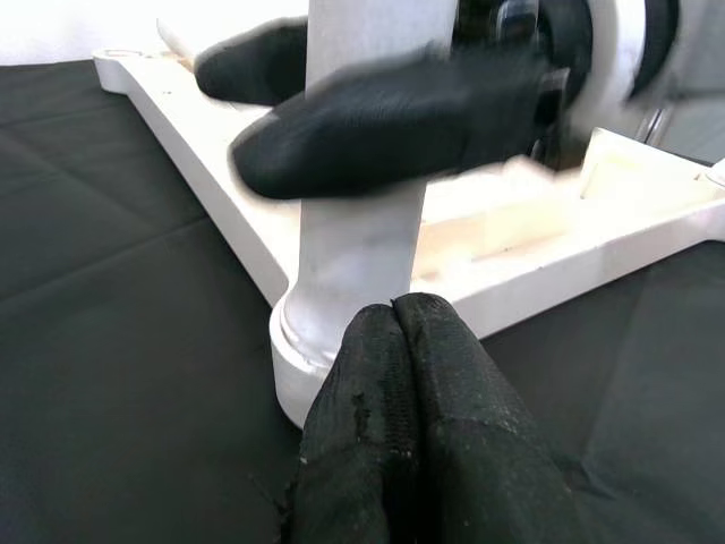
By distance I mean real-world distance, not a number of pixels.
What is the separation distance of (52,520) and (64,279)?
0.13 metres

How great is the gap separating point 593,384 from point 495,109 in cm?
17.0

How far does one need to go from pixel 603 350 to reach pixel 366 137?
203 millimetres

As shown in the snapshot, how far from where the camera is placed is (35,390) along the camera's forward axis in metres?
0.18

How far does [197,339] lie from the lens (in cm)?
20.9

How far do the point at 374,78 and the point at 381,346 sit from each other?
51mm

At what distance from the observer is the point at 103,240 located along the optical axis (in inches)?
10.44

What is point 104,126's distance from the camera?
0.40 meters

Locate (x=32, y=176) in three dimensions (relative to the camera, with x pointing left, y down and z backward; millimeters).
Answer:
(233, -66, -320)

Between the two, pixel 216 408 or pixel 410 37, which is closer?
pixel 410 37

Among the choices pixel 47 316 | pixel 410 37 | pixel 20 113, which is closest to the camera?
pixel 410 37

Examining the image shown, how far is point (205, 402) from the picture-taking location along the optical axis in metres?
0.18

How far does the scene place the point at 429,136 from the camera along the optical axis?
0.09m

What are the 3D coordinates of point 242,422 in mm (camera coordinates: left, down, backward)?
(47, 58, -177)

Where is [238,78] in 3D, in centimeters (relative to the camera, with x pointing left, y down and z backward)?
(4.2, -6.4, -15.3)

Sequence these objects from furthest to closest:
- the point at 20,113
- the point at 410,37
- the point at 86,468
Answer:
the point at 20,113 > the point at 86,468 > the point at 410,37

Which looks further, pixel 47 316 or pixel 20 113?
pixel 20 113

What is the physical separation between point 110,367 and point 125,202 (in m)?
0.14

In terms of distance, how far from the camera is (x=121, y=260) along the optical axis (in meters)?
0.25

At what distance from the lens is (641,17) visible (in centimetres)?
11.4

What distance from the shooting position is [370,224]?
123 millimetres

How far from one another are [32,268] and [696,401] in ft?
1.11

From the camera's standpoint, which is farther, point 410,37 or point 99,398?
point 99,398
